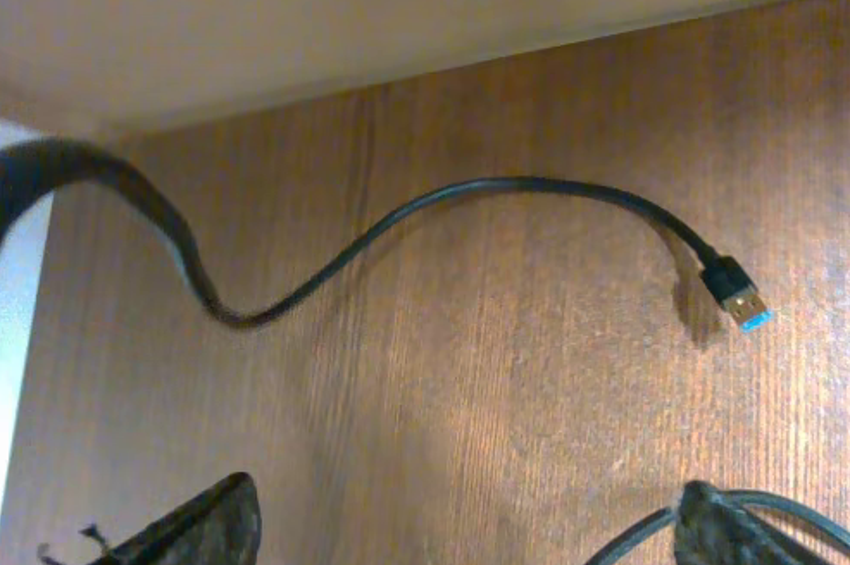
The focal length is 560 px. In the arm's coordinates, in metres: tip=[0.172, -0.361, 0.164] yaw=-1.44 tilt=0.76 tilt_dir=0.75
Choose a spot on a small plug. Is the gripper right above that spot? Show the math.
Small plug: at (728, 283)
Spot straight below the gripper: (669, 439)
Offset right in the image ≈ 0.030 m
Offset up in the image ≈ 0.065 m
Image right, in the arm's axes = (cos(yaw), sin(yaw)) = (cos(-1.44), sin(-1.44)) = (0.130, -0.991)
Image up, in the arm's axes = (-sin(yaw), cos(yaw)) = (0.991, 0.130)
Move = offset right × image right + offset up × image up = 0.030 × (0.130, -0.991) + 0.065 × (0.991, 0.130) = (0.068, -0.021) m
Target = tip + move = (0.172, -0.361) + (0.068, -0.021) = (0.240, -0.382) m
Length of the move = √(0.068² + (-0.021)²) = 0.071 m
Lined up (within 0.02 m)? 0.071 ≥ 0.02, so no
